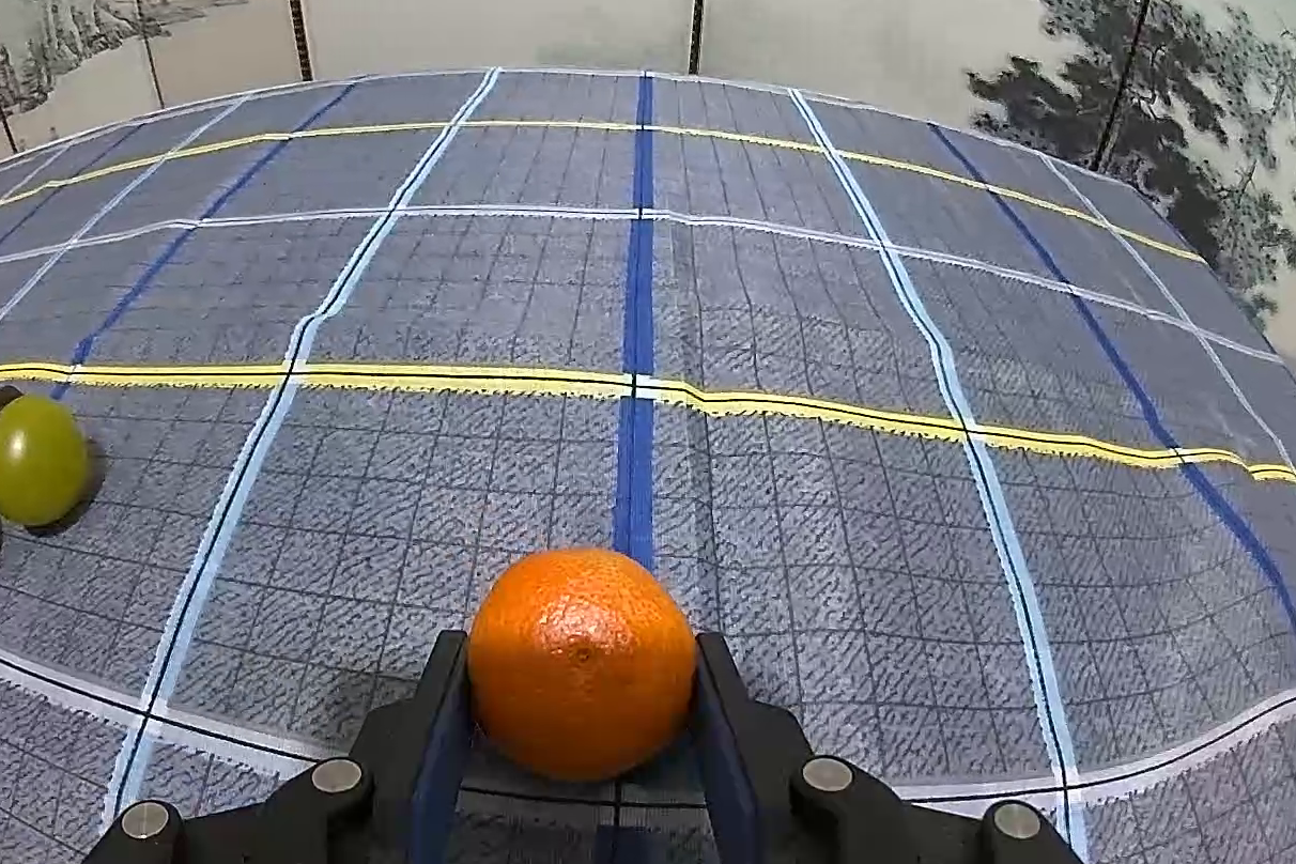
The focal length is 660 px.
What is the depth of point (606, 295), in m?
0.21
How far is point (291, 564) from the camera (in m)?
0.14
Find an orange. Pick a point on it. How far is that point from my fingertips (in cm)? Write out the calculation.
Where the fingertips would meet: at (582, 662), depth: about 12.9 cm
Orange: at (581, 654), depth: about 9.6 cm
Ahead = object depth - fingertip depth = 9.6 - 12.9 = -3.3 cm
Right of the fingertips: about 0.0 cm
Down from the fingertips: about -1.1 cm
Total distance = sqrt(ahead^2 + right^2 + down^2) = sqrt((-3.3)^2 + 0.0^2 + (-1.1)^2) = 3.5 cm
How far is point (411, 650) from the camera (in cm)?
13.0
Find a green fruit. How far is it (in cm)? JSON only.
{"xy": [34, 462], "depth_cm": 13.2}
